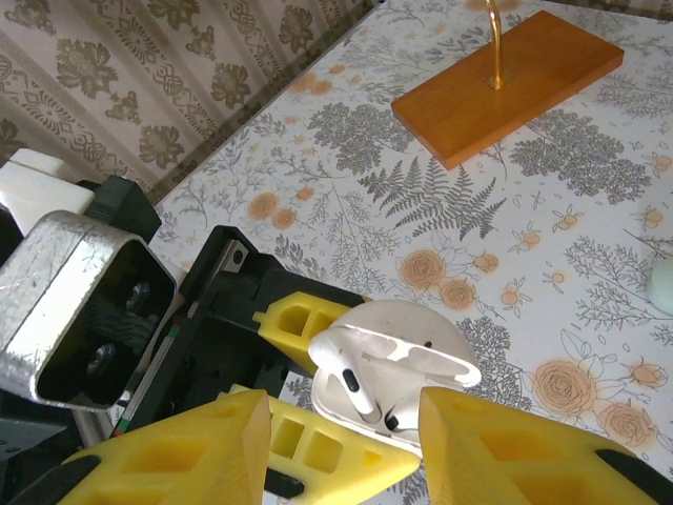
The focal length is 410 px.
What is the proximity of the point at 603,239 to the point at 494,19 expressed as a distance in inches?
9.14

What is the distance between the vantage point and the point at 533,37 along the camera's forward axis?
0.47 meters

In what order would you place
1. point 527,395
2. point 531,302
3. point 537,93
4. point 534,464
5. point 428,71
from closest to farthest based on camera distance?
point 534,464 < point 527,395 < point 531,302 < point 537,93 < point 428,71

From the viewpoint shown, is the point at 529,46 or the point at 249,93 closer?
the point at 529,46

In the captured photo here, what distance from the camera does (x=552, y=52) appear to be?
0.45 meters

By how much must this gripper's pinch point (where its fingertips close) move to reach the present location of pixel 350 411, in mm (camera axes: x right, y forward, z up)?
(2, 28, -12)

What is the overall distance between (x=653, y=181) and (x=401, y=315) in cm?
35.2

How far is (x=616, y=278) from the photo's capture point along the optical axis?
1.059ft

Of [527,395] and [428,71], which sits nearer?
[527,395]

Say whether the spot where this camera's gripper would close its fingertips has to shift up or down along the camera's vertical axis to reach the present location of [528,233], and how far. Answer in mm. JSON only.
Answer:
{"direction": "up", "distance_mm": 53}

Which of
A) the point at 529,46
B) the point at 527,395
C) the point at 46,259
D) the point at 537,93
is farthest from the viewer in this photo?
the point at 529,46

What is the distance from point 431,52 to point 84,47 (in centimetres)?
43.3

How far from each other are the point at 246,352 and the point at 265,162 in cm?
41.5

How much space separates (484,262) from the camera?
36.7cm

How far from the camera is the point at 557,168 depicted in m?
0.39

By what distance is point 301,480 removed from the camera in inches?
4.73

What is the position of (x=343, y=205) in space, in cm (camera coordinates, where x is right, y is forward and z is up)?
(0.4, 45.5, 5.1)

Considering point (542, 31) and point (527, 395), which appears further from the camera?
point (542, 31)

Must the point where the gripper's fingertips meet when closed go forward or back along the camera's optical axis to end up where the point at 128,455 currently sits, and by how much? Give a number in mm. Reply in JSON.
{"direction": "back", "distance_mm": 29}

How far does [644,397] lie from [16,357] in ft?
1.14

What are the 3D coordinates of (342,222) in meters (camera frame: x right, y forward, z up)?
(0.003, 0.445, 0.032)

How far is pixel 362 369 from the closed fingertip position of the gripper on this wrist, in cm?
2.7

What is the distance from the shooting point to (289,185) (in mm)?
501

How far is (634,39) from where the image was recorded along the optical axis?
0.44 m

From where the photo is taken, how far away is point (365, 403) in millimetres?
117

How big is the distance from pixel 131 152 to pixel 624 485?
2.150 feet

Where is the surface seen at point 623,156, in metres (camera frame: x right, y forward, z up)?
(0.261, 0.373, 0.088)
